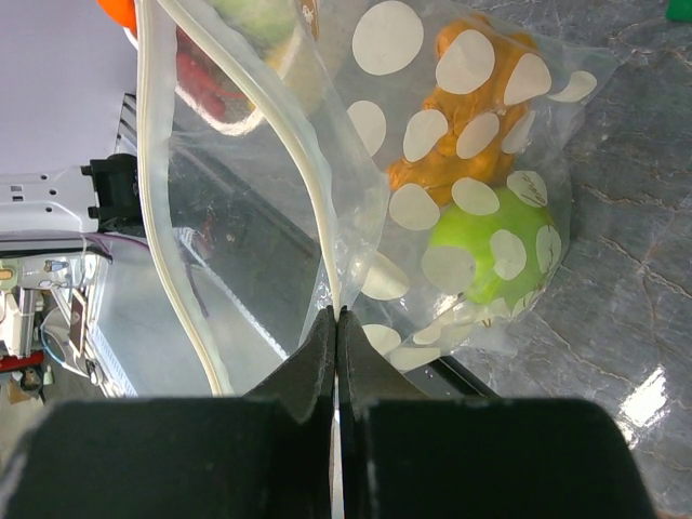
<question>How far away does pixel <648, 31> sit from the point where this was shot?</question>
<answer>10.1 in</answer>
<question>How far into the scene is pixel <654, 176>, counting from the camera?</question>
<answer>10.2 in</answer>
<question>What's the camera's distance to pixel <63, 193>?</question>
<answer>17.1 in</answer>
<question>quick q: pixel <651, 456> under 30 in from the cam?</question>
<answer>yes</answer>
<question>Tell me how far into the scene pixel <49, 76> sits, measured from the camera.</question>
<answer>25.3 in</answer>
<question>Which is at a greater distance from the camera, pixel <674, 20> or pixel <233, 248>?</question>
<answer>pixel <233, 248></answer>
<question>What distance is there between pixel <674, 20> and pixel <49, 76>?</question>
<answer>30.3 in</answer>
